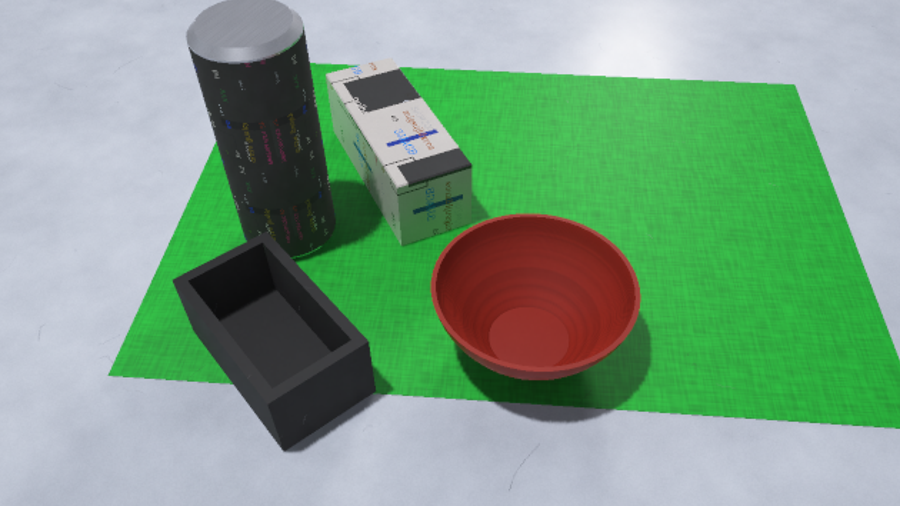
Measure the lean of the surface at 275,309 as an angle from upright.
90°.

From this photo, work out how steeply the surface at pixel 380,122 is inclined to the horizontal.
0°.

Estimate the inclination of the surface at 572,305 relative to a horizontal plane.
49°.

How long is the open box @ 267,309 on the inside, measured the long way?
80 millimeters.

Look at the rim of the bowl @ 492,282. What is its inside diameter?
94 millimeters.

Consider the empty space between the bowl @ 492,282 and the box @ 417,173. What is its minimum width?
41 millimeters.

